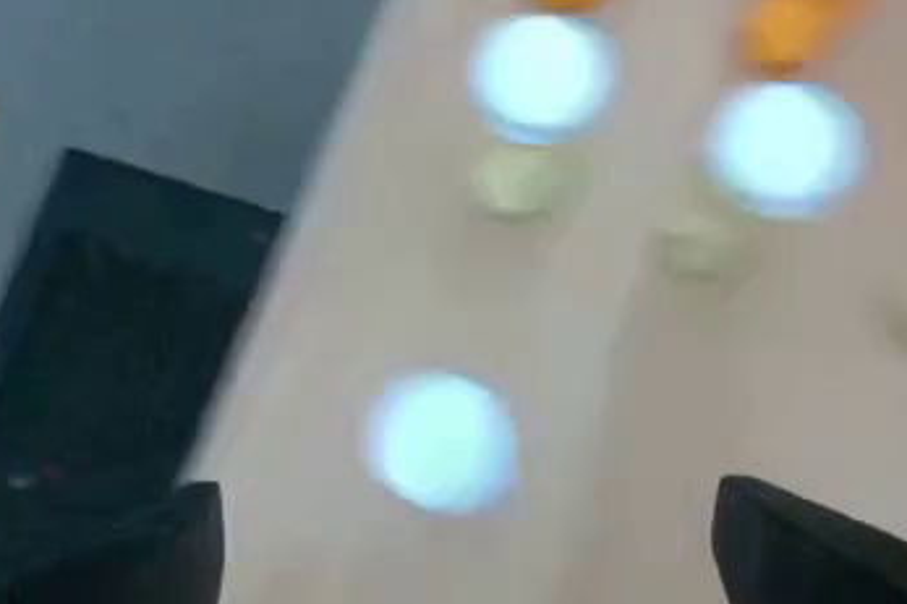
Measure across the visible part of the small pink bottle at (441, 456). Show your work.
Real span: about 2.6 cm
Edges: (441, 375), (441, 511)
Apparent span = 511 - 375 = 136 px
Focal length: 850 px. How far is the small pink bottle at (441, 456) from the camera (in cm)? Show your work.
Depth = focal length * real span / apparent span = 850 * 2.6 / 136 = 16.2 cm
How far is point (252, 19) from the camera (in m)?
1.31
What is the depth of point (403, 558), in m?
0.22
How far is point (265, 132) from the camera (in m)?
1.28
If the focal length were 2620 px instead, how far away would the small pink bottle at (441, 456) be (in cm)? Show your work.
Depth = focal length * real span / apparent span = 2620 * 2.6 / 136 = 50.1 cm
